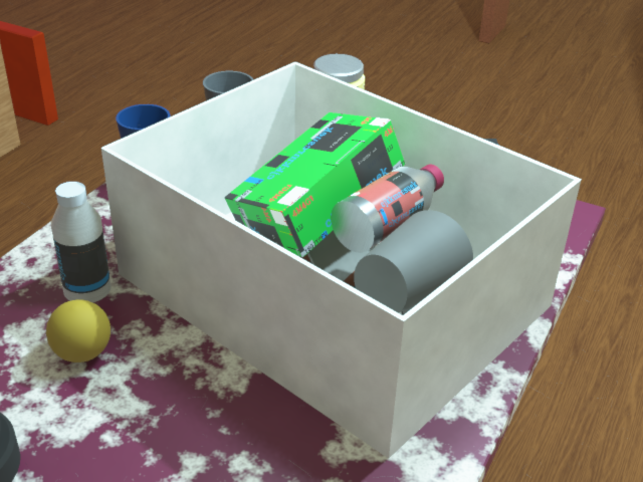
(1) What depth would a depth sensor at the camera report for the cup at (414,260)? A rough figure will do.
Solution: 812 mm
(2) What depth would a depth sensor at the camera report for the ball at (77,330)? A rough figure will do.
Solution: 862 mm
(3) What depth would a depth sensor at the camera report for the bottle at (384,206)? A rough figure will do.
Solution: 875 mm
(4) What depth would a depth sensor at the camera report for the box at (314,179)? A rough figure will do.
Solution: 902 mm
